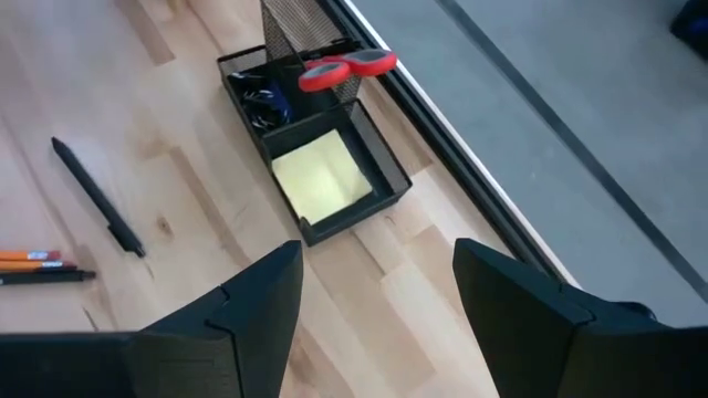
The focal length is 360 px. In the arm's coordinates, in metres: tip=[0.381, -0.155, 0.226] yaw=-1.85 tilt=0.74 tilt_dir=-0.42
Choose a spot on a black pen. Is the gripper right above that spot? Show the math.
Black pen: pixel (99, 198)
Going straight down, the gripper lands at: (332, 312)
Gap right in the picture ≈ -0.215 m
Gap up in the picture ≈ 0.094 m
Picture right, in the arm's axes = (cos(yaw), sin(yaw)) = (cos(-1.85), sin(-1.85)) = (-0.276, -0.961)
Picture up, in the arm's axes = (-sin(yaw), cos(yaw)) = (0.961, -0.276)
Move = gap right × picture right + gap up × picture up = -0.215 × (-0.276, -0.961) + 0.094 × (0.961, -0.276) = (0.150, 0.181) m
Target = tip + move = (0.381, -0.155) + (0.150, 0.181) = (0.531, 0.026) m
Distance to move = √(0.150² + 0.181²) = 0.235 m
Lined up (within 0.02 m)? 0.235 ≥ 0.02, so no
